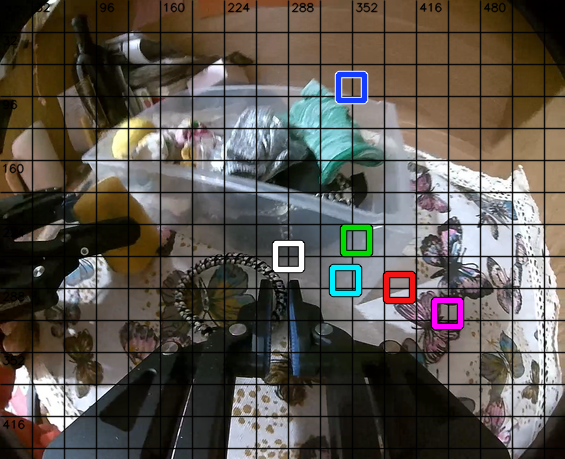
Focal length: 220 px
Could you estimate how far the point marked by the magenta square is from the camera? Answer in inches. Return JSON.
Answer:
{"value_in": 4.2}
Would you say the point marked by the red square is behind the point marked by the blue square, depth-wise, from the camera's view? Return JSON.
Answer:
{"value": false}
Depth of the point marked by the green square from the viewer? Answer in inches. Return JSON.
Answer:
{"value_in": 3.2}
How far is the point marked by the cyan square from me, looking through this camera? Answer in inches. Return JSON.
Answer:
{"value_in": 4.4}
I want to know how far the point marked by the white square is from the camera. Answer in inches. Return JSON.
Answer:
{"value_in": 4.7}
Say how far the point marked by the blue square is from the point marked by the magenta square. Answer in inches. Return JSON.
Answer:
{"value_in": 12.1}
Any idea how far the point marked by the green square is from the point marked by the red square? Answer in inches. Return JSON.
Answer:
{"value_in": 2.9}
